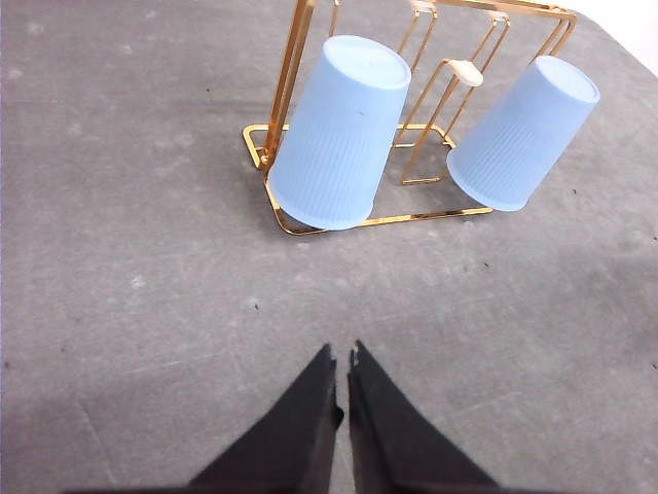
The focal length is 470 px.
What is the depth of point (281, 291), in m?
0.35
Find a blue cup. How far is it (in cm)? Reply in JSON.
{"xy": [506, 154], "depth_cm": 38.2}
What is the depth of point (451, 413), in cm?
32.5
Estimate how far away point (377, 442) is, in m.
0.08
